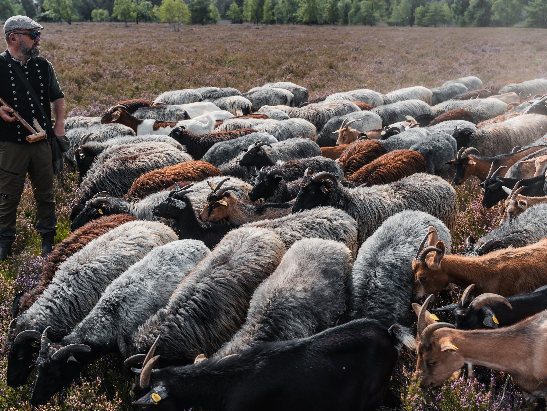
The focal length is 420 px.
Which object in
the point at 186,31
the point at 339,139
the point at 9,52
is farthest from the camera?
the point at 186,31

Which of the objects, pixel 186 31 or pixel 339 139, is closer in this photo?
pixel 339 139

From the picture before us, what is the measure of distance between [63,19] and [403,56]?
2416 inches

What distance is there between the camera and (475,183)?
848 cm

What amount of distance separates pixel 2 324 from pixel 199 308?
251 centimetres

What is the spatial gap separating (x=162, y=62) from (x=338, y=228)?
20973 mm

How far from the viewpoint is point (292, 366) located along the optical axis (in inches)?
138

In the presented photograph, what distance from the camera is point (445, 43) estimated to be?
117ft

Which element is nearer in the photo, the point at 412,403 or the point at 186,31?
the point at 412,403

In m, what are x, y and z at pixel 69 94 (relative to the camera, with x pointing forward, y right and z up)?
(16.43, -8.17, 4.43)

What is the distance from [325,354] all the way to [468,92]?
1475cm

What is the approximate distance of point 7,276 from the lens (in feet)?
18.6

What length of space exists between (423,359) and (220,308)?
79.1 inches

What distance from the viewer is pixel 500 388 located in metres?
3.76

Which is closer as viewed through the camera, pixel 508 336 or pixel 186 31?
pixel 508 336

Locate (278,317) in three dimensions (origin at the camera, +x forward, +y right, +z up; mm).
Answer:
(4100, 46, -1065)

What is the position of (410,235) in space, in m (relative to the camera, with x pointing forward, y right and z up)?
(5.09, 1.60, -0.35)

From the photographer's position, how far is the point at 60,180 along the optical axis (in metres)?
8.97

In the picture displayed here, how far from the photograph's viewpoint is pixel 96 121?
38.1ft

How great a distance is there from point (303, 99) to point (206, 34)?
29602 mm

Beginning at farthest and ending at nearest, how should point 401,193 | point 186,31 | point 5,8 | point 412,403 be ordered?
point 5,8 → point 186,31 → point 401,193 → point 412,403

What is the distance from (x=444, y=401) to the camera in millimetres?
3353

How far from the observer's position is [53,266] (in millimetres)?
5245
